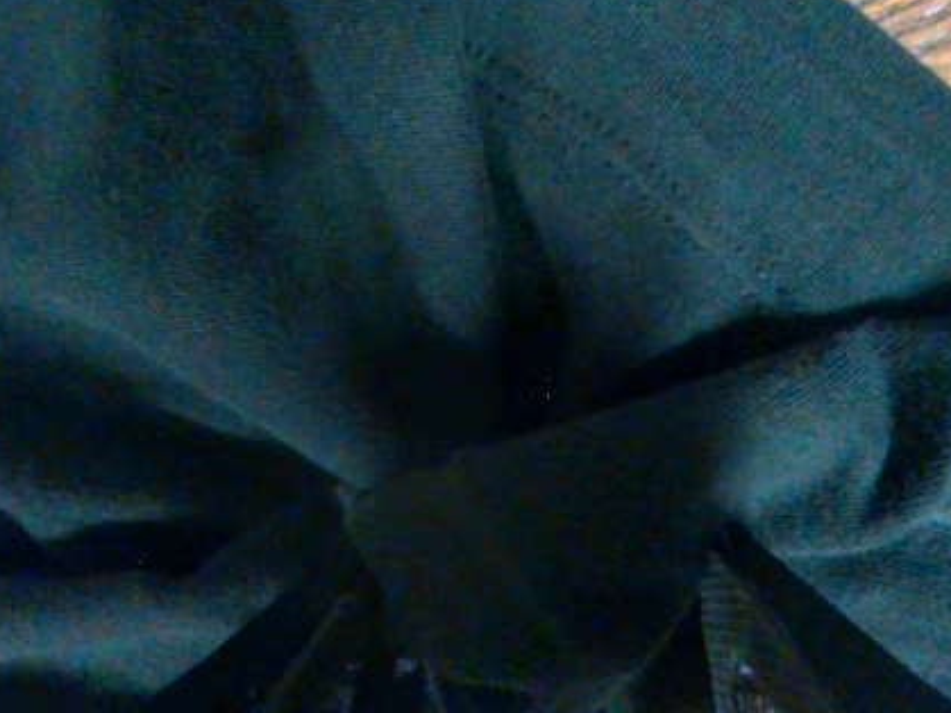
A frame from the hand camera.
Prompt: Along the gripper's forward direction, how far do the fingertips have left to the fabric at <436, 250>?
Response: 1.7 centimetres more.

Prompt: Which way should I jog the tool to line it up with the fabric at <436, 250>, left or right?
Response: That's left.

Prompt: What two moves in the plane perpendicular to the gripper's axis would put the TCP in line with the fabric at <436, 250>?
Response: It's 1.4 centimetres left and 3.8 centimetres up.

